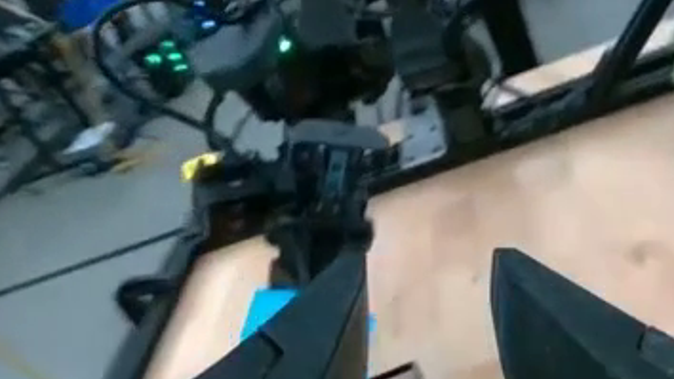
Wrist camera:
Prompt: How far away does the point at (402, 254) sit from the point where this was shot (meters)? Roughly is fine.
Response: 0.59 m

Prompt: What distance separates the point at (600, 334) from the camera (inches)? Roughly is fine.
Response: 3 in

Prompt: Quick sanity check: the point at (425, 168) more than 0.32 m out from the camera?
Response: yep

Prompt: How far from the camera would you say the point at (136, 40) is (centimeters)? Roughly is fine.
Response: 471 cm

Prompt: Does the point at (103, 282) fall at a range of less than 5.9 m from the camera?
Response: yep

